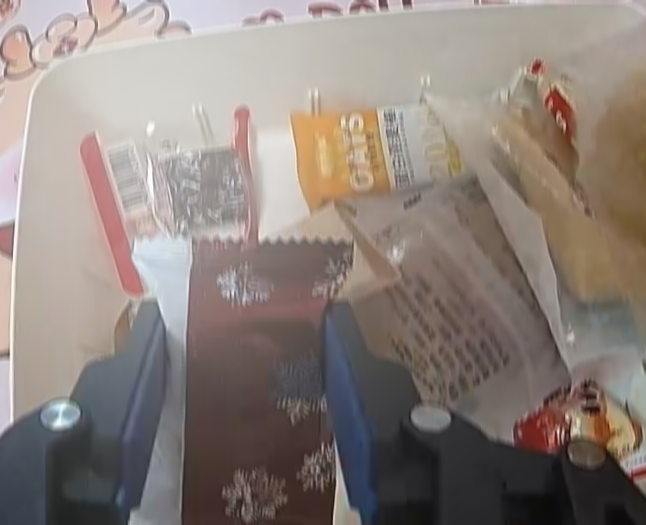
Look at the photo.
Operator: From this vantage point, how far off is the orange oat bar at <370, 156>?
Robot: Around 0.26 meters
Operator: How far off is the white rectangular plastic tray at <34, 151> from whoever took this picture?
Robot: Around 0.19 meters
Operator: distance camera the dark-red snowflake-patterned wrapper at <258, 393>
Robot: Around 0.11 meters
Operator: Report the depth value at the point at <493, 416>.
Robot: Around 0.21 meters
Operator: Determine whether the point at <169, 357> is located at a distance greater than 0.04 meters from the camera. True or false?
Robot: True
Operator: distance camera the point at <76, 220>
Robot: Around 0.23 meters
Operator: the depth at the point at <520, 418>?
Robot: Around 0.21 meters
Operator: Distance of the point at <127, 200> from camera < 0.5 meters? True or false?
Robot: True
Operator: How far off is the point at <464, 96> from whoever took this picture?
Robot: Around 0.27 meters
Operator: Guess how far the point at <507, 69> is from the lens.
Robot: Around 0.26 meters
